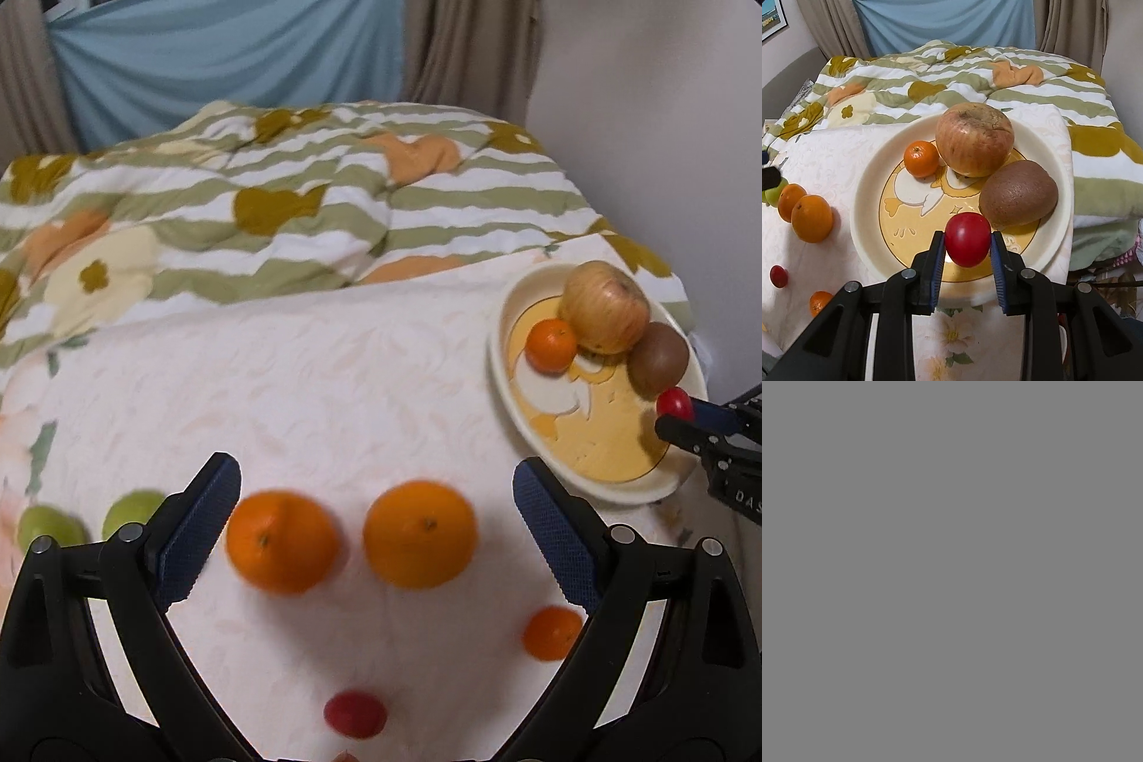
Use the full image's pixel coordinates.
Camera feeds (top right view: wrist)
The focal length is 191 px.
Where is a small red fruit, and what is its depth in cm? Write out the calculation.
Location: (968, 238)
Edge pixels: (944, 240), (991, 240)
Span in the image = 991 - 944 = 47 px
Real span ≈ 2.8 cm
Depth = focal length * real span / span in the image = 191 * 2.8 / 47 = 11.4 cm
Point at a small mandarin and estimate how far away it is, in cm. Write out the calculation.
Location: (921, 159)
Edge pixels: (921, 140), (921, 178)
Span in the image = 178 - 140 = 38 px
Real span ≈ 3.8 cm
Depth = focal length * real span / span in the image = 191 * 3.8 / 38 = 19.1 cm
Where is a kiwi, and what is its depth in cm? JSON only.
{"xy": [1018, 192], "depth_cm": 13.4}
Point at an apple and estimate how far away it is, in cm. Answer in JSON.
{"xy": [974, 139], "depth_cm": 13.9}
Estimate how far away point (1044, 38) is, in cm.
83.5
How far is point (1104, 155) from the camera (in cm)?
30.4
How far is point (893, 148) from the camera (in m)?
0.202
